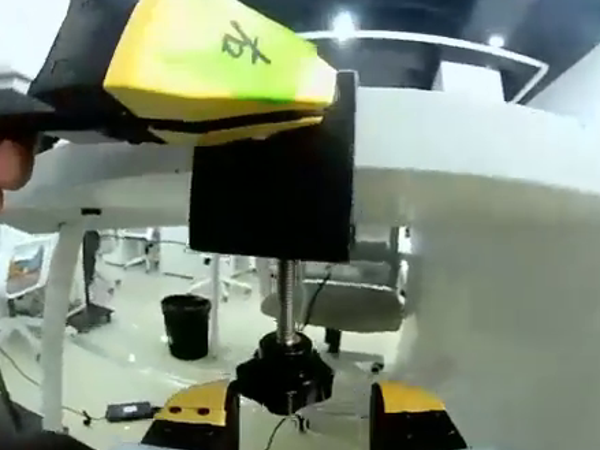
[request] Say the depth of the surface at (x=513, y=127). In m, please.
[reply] About 0.064 metres from the camera.
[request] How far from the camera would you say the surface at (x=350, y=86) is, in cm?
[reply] It's about 7.2 centimetres away.
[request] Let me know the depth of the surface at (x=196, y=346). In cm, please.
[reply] The depth is 122.1 centimetres.
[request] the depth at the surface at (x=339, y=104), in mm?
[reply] It's about 73 millimetres away.
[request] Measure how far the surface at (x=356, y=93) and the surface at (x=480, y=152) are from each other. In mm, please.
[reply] My estimate is 38 millimetres.
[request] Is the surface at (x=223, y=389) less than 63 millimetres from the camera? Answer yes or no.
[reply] No
